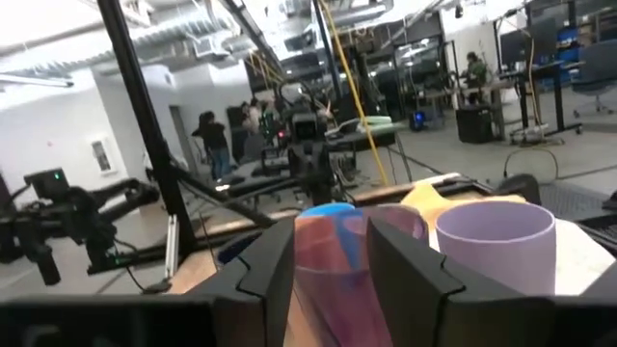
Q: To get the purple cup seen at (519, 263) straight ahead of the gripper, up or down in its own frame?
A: Down.
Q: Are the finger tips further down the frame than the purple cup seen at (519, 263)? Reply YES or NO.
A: NO.
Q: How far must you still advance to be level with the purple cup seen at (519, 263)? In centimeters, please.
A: 7cm.
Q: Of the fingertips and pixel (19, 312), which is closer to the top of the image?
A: The fingertips.
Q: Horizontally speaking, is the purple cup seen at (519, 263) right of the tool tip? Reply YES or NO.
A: YES.
